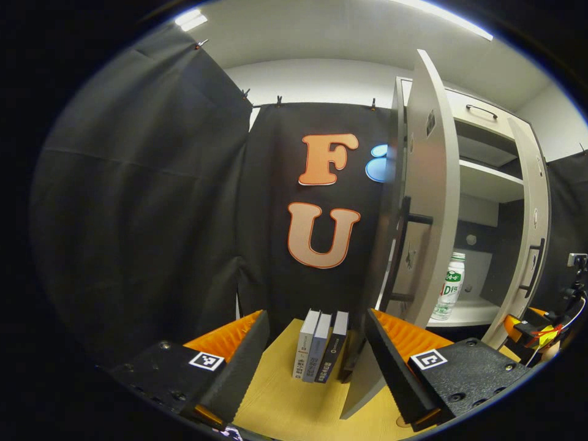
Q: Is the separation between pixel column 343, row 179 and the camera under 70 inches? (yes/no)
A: yes
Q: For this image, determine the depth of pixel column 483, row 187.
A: 15.5 inches
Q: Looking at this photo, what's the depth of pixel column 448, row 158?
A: 5.3 inches
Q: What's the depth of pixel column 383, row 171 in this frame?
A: 29.3 inches
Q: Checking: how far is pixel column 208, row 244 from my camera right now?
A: 30.8 inches
